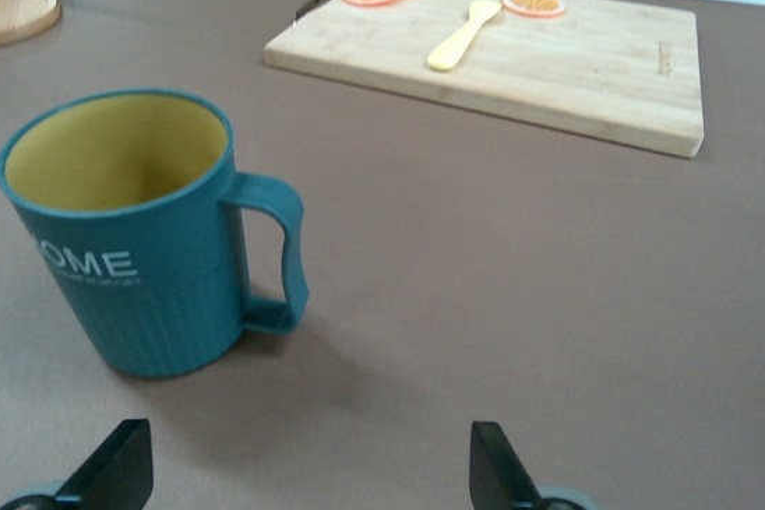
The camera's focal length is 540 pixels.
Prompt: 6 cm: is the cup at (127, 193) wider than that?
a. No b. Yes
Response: b. Yes

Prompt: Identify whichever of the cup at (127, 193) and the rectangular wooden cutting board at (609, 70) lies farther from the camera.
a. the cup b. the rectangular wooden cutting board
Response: b. the rectangular wooden cutting board

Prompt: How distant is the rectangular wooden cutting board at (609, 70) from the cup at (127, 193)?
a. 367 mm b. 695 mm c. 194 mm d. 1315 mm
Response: a. 367 mm

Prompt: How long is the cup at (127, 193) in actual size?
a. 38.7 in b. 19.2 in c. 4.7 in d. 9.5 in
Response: c. 4.7 in

